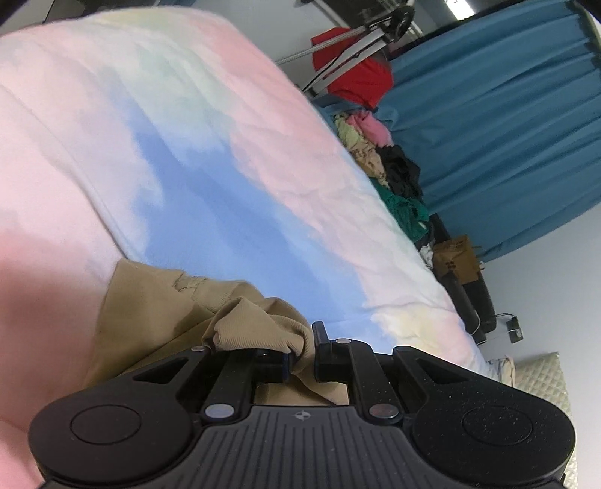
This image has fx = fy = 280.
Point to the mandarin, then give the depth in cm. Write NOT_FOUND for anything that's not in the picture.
NOT_FOUND

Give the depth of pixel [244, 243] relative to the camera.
22.7 centimetres

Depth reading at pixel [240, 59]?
33.3 centimetres

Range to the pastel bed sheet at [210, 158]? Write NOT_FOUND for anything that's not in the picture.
22.8 centimetres

